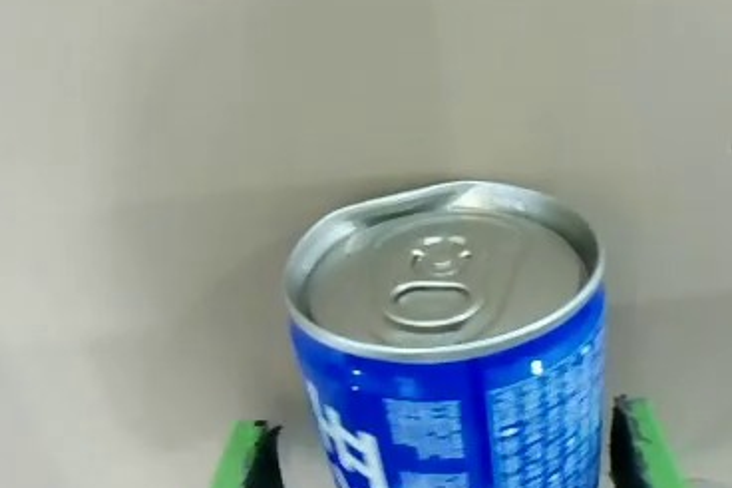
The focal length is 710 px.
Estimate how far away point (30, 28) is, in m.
0.111
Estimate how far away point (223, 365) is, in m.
0.151
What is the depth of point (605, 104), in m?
0.134
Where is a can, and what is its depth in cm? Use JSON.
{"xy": [446, 303], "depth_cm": 10.3}
